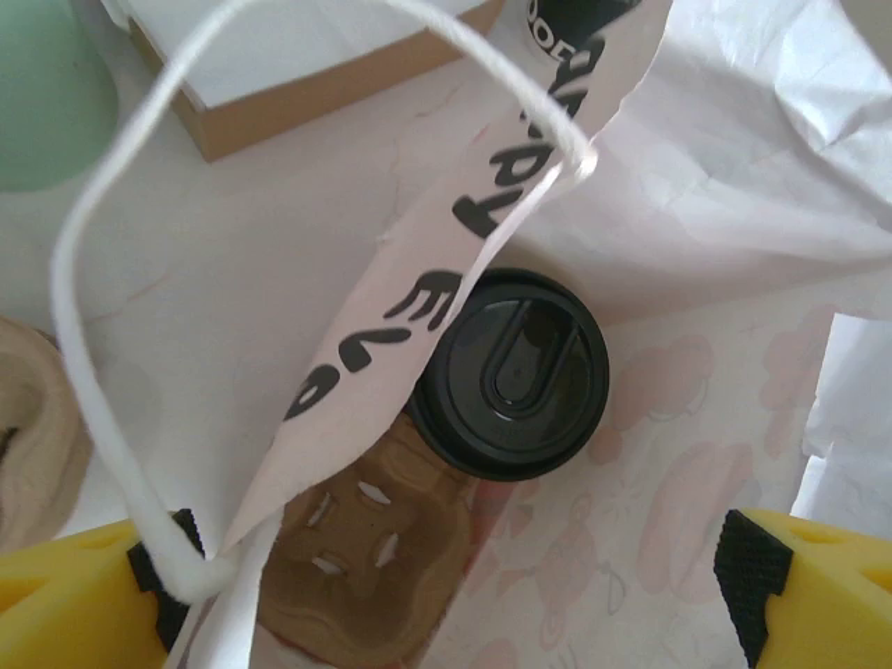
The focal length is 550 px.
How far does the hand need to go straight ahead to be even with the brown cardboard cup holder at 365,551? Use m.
0.157 m.
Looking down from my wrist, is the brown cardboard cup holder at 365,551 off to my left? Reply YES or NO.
YES
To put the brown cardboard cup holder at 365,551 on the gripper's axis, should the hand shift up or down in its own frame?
Down.
